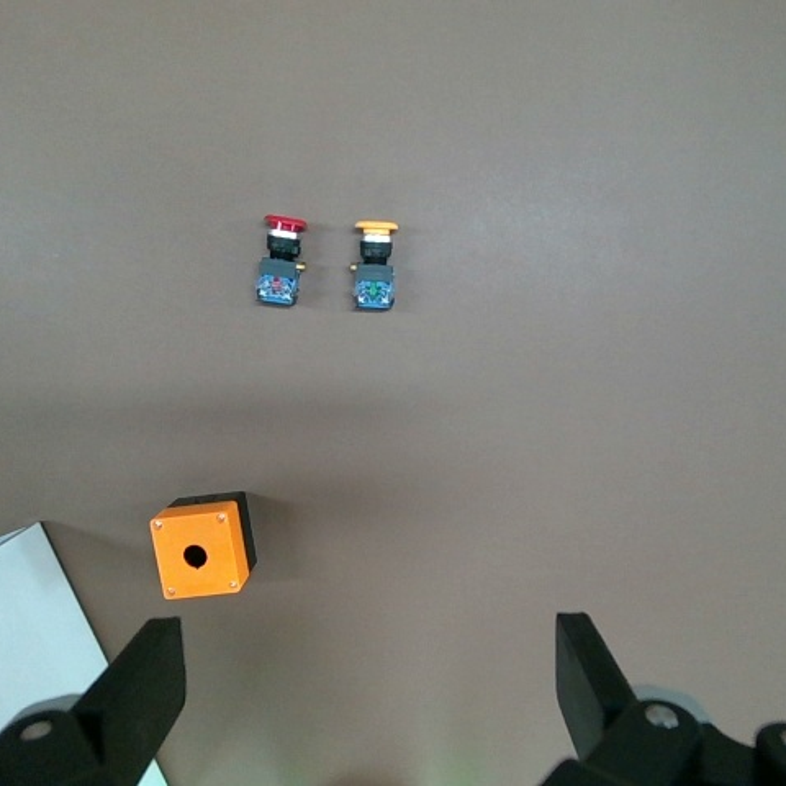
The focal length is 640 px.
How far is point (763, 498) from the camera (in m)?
0.619
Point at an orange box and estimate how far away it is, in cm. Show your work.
Pixel: (202, 533)
Edges: (196, 497), (211, 593)
Size in the image = √((211 − 196)² + (593 − 497)²) = 97 px
Physical size ≈ 9.0 cm
Distance from the camera = focal length × physical size / size in the image = 640 × 9.0 / 97 = 59.4 cm
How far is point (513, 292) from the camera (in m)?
0.592
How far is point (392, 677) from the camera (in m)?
0.654
